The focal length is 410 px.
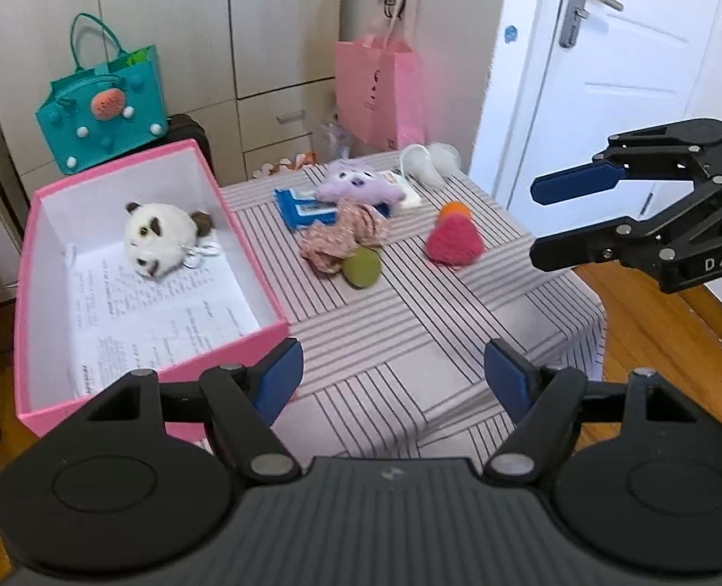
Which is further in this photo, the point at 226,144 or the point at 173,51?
the point at 226,144

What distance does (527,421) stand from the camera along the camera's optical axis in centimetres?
7.6

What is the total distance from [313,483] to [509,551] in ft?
0.098

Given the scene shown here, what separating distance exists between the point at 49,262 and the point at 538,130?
3.066ft

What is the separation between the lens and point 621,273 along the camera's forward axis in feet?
4.558

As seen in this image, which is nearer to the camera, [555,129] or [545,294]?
[545,294]

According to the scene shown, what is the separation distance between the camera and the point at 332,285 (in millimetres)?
431

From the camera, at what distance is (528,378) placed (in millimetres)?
107

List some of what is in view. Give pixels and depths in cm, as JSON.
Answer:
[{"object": "green ball", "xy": [361, 267], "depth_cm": 41.0}, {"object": "striped table", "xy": [384, 329], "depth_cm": 39.6}, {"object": "pink box", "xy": [165, 348], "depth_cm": 35.9}, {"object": "red heart plush", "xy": [453, 240], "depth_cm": 43.2}, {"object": "teal bag", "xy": [104, 122], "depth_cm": 73.9}, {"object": "white door", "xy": [604, 75], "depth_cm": 75.3}]

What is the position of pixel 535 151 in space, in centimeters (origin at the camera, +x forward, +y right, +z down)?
(86.0, 40.9, -32.7)

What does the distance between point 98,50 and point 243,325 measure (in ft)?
2.989

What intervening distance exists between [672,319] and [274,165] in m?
1.584

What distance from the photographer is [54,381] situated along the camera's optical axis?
268 millimetres

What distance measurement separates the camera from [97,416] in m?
0.072

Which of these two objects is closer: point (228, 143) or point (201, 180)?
point (201, 180)

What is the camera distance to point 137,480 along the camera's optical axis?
0.052 meters

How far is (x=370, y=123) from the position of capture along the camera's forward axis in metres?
0.988

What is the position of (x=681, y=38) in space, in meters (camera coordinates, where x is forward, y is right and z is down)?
(0.731, 0.920, -0.712)
